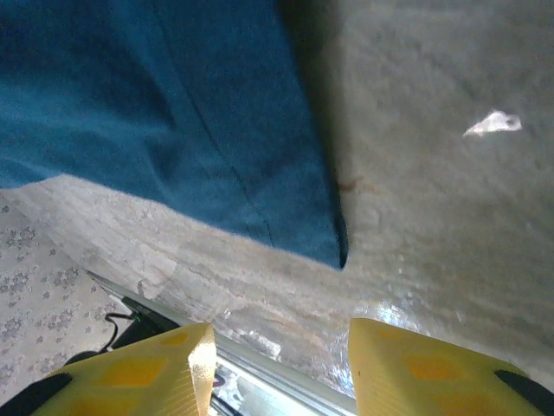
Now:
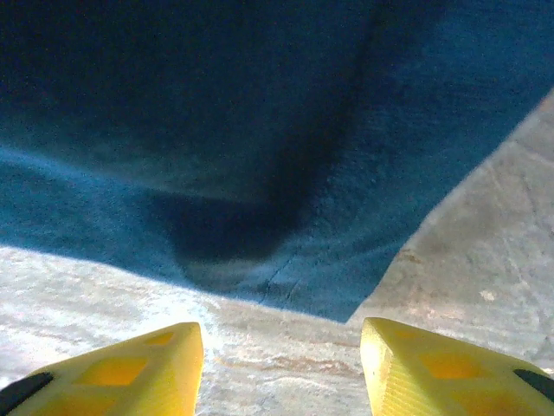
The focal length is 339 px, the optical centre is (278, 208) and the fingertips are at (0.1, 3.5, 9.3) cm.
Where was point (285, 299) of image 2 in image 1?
[269, 239]
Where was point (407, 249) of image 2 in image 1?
[360, 176]
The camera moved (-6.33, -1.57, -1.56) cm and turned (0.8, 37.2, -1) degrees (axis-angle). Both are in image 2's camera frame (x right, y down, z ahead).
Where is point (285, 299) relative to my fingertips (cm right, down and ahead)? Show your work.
In image 1: (269, 239)
Lens distortion: small
With the camera's turn undone = (269, 239) rotated by (-0.8, -37.2, 1) degrees = (5, 251)
Disparity in x = 5 - 285 = -280 px
Pixels from centre = 5 - 278 = -273 px
Depth = (focal length · move right - pixels from centre · move ahead) / disparity = (339 · (-6.33) - (-273) · (-1.56)) / (-280) = (-2145.87 - 425.88) / (-280) = -2571.75 / (-280) = 9.2 cm
Right of the camera = (x - centre x) · depth / focal length = (285 - 278) · 9.2 / 339 = 0.2 cm
Down from the camera = (y - centre y) · depth / focal length = (299 - 208) · 9.2 / 339 = 2.5 cm
Offset = (right, down, depth) - fingertips = (0.2, 2.5, 9.2) - (0.1, 3.5, 9.3) = (0.1, -1.0, -0.1) cm
Between the fingers? maybe
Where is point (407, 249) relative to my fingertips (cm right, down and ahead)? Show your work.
In image 1: (360, 176)
Lens distortion: small
With the camera's turn undone = (360, 176) rotated by (-0.8, -37.2, 1) degrees = (131, 179)
Disparity in x = 131 - 407 = -276 px
Pixels from centre = 131 - 278 = -147 px
Depth = (focal length · move right - pixels from centre · move ahead) / disparity = (339 · (-6.33) - (-147) · (-1.56)) / (-276) = (-2145.87 - 229.32) / (-276) = -2375.19 / (-276) = 8.6 cm
Right of the camera = (x - centre x) · depth / focal length = (407 - 278) · 8.6 / 339 = 3.3 cm
Down from the camera = (y - centre y) · depth / focal length = (249 - 208) · 8.6 / 339 = 1.0 cm
Offset = (right, down, depth) - fingertips = (3.3, 1.0, 8.6) - (0.1, 3.5, 9.3) = (3.2, -2.5, -0.7) cm
Between the fingers? no
